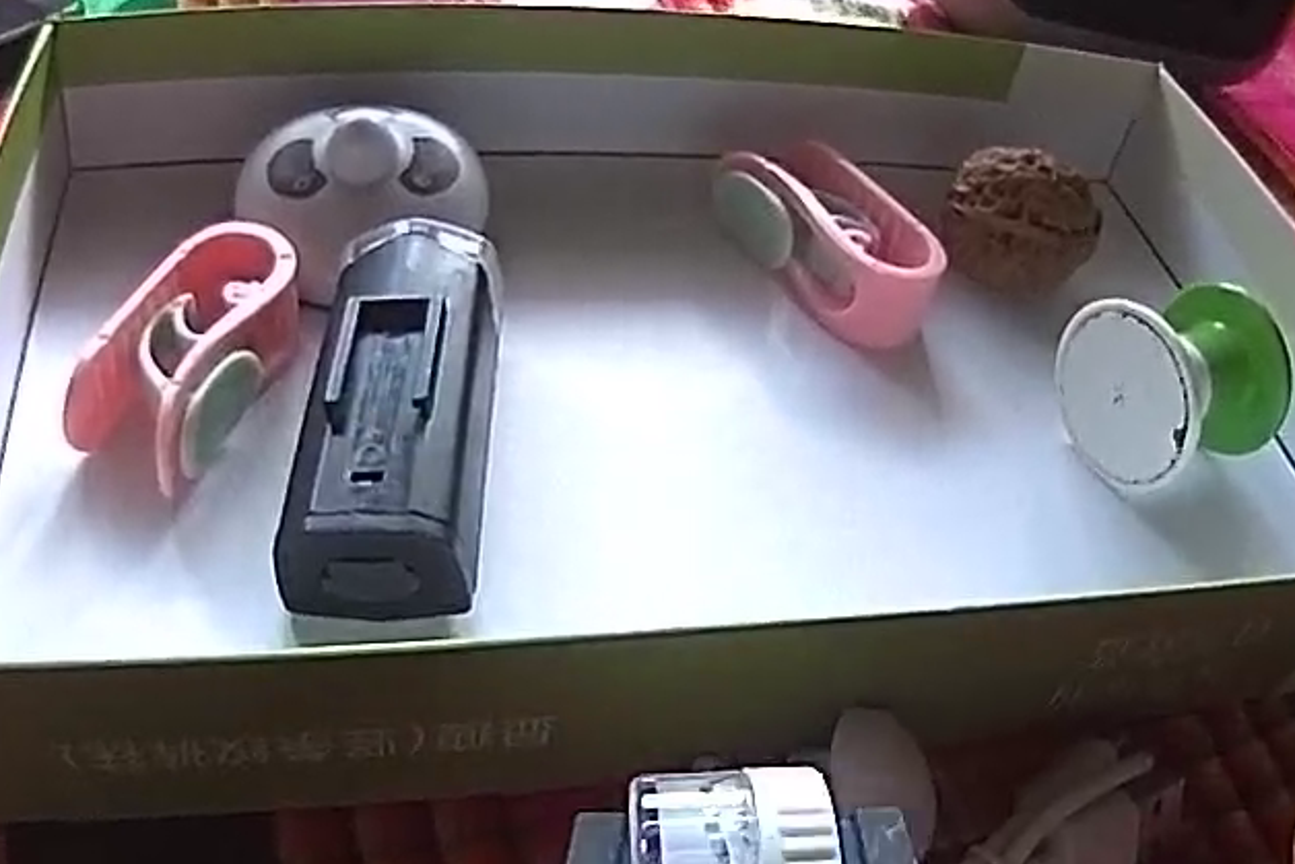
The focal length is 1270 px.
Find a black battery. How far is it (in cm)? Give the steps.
Position in the image: (392, 446)
Endpoints: (308, 412), (488, 429)
Size in the image = √((488 − 308)² + (429 − 412)²) = 181 px
Actual size ≈ 2.6 cm
Depth = focal length × actual size / size in the image = 1270 × 2.6 / 181 = 18.2 cm
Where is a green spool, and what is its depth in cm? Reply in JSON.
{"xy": [1170, 386], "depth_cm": 20.6}
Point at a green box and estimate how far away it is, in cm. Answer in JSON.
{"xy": [526, 733], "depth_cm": 14.6}
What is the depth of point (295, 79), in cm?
22.1
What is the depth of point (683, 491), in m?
0.200
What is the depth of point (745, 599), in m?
0.189
